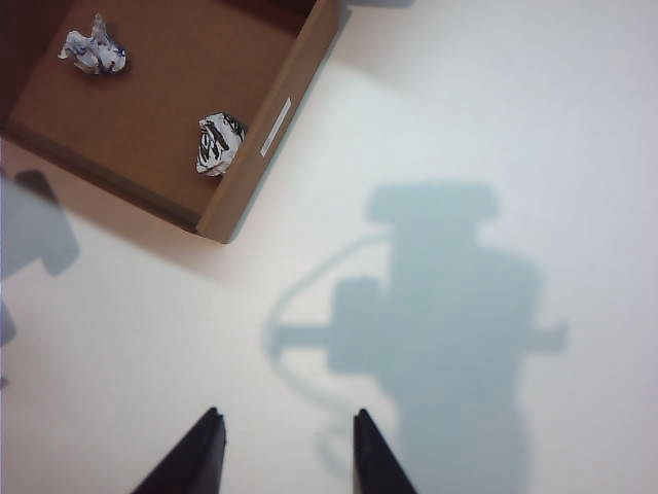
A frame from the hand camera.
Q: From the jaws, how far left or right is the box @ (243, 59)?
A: Left by 67 millimeters.
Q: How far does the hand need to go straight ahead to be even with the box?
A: 313 millimeters.
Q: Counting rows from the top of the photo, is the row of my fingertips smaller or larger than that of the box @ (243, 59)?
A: Larger.
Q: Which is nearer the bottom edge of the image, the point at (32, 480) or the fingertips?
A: The point at (32, 480).
